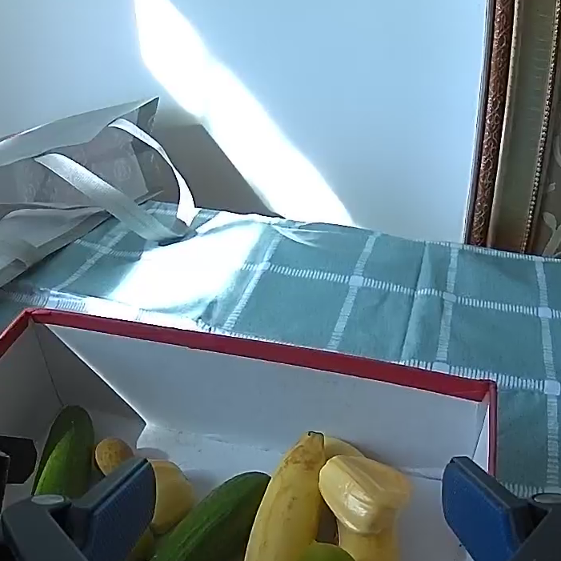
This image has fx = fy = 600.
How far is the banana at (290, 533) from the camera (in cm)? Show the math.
Physical size ~ 3.3 cm
Opposite edges: (252, 529), (314, 536)
Size in the image = sqrt((314 - 252)**2 + (536 - 529)**2) = 62 px
Distance = focal length * physical size / size in the image = 600 * 3.3 / 62 = 31.9 cm
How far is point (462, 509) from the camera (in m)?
0.12
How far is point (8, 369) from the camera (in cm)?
36.3
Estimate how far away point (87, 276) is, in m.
0.57
